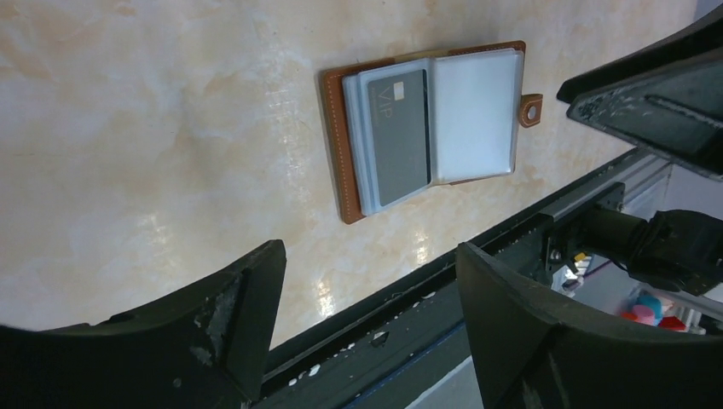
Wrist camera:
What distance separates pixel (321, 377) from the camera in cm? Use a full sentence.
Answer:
Pixel (321, 377) lies at roughly 29.5 centimetres from the camera.
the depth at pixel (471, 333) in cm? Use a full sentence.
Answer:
The camera depth at pixel (471, 333) is 12.7 centimetres.
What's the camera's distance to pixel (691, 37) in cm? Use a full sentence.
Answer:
The camera depth at pixel (691, 37) is 19.5 centimetres.
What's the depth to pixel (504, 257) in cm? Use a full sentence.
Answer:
The distance between the lens and pixel (504, 257) is 40.9 centimetres.
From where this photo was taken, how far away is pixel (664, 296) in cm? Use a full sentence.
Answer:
Pixel (664, 296) is at a depth of 74.7 centimetres.
